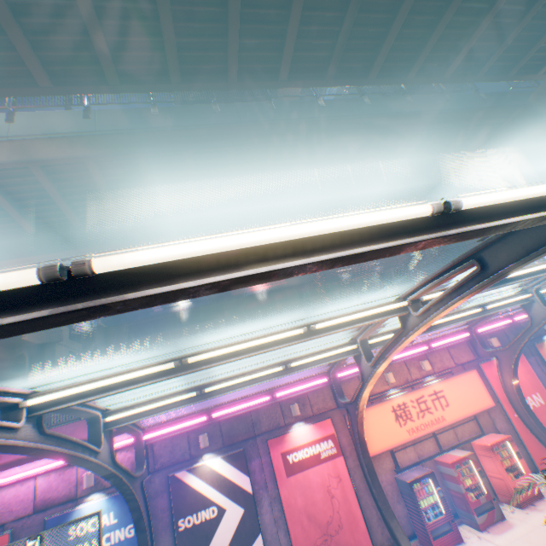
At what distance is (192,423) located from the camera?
944cm

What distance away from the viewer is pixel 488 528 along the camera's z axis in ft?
30.2

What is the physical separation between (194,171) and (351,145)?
7653mm

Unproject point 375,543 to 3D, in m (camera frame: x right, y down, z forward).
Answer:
(3.57, 9.42, 9.49)

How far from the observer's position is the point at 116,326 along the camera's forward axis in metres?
31.0

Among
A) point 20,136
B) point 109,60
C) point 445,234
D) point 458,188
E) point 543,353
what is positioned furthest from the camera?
point 458,188

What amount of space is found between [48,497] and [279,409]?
26.2 ft

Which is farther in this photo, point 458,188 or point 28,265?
point 458,188

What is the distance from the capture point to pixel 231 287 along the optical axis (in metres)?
1.75

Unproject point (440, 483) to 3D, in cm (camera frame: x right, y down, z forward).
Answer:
(649, 814, 1057)

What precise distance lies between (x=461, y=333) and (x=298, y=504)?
9834mm

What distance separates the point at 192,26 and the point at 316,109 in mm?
6924

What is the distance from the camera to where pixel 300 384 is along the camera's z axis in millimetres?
10500

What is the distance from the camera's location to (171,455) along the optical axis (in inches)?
384

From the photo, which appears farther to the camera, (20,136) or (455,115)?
(455,115)

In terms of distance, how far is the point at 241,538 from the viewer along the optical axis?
895 centimetres

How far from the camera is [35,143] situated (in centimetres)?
973

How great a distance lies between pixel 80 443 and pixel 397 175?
18127 millimetres

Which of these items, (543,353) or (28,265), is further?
(543,353)

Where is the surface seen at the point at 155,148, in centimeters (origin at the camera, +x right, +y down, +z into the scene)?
(-448, -478, 1044)

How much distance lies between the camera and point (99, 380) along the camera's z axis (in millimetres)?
4504

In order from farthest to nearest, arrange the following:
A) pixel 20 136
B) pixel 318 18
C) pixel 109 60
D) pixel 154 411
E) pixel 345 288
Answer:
pixel 345 288 → pixel 20 136 → pixel 318 18 → pixel 109 60 → pixel 154 411

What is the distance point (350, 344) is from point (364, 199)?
33.0ft
